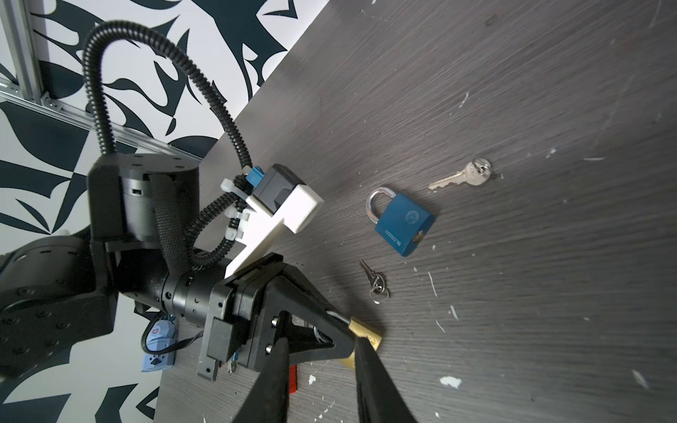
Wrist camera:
Give me the difference in range between the spot at pixel (380,307) and the tabletop @ (549,109), the first being farther. I need it in mm. Number only.
52
Which one is more in the foreground, the spot at pixel (524,232) or the shut blue padlock @ (403,223)?
spot at pixel (524,232)
From this vantage point, how far off is the spot at pixel (437,144), in mm? Number only.
196
If I drew a straight line from the spot at pixel (309,89) to the shut blue padlock @ (403,223), how long would it be, in mm? Number only.
287
distance from the spot at pixel (260,29) to the tabletop @ (549,109), in mm? Number only.
524
